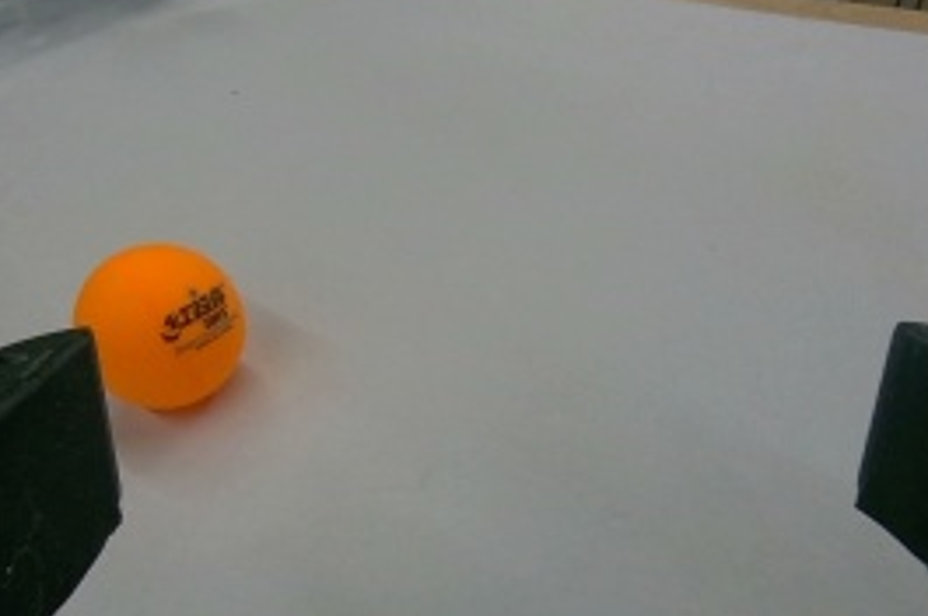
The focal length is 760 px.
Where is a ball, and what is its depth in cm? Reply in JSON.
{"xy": [159, 306], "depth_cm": 17.2}
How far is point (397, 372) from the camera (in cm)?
19.5
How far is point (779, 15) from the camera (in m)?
0.35
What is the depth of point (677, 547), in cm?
15.1
